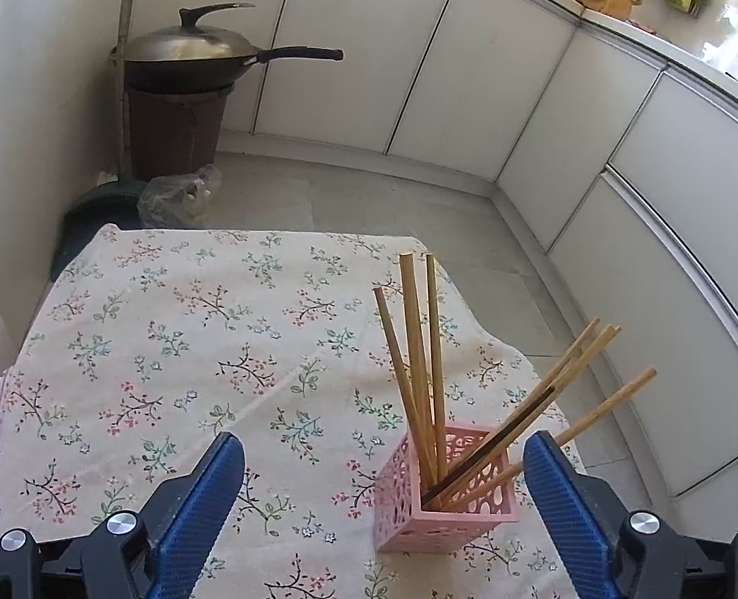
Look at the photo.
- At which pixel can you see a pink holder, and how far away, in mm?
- (439,520), 231 millimetres
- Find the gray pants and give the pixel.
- No gray pants in view, so I can't say.
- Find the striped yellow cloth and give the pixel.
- I can't see the striped yellow cloth here.
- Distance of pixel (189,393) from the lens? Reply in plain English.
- About 344 millimetres.
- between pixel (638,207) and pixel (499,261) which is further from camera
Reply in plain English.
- Pixel (499,261) is the farther one.
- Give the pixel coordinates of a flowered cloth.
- (169,321)
